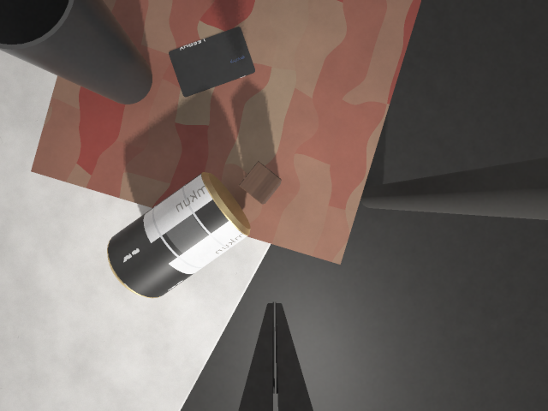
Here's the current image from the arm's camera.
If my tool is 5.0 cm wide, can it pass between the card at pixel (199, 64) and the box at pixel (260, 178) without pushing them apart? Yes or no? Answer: yes
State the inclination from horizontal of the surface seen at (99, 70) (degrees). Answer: 84°
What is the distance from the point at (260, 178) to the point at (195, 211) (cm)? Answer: 6.0 cm
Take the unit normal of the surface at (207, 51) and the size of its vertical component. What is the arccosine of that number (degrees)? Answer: 0°
